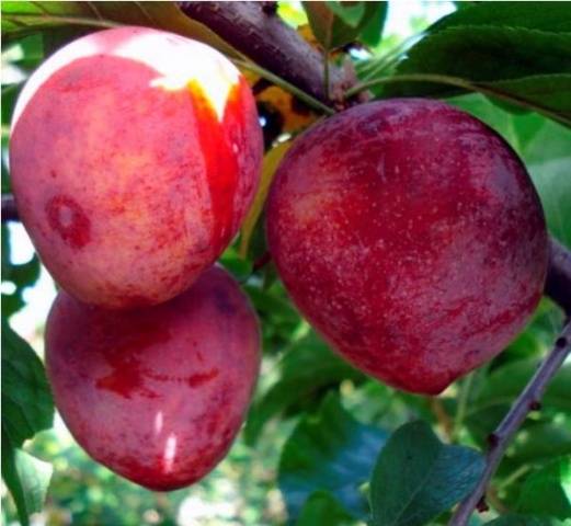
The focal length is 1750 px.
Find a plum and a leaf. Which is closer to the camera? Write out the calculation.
Plum: pixel (409, 239), depth ≈ 33.2 cm
Leaf: pixel (329, 458), depth ≈ 51.0 cm
Depths: 33.2 < 51.0
Closer to the camera: plum
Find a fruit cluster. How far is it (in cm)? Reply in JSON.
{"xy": [334, 238], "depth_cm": 33.6}
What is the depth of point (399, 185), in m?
0.334
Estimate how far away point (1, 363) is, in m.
0.381
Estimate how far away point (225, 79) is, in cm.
31.8
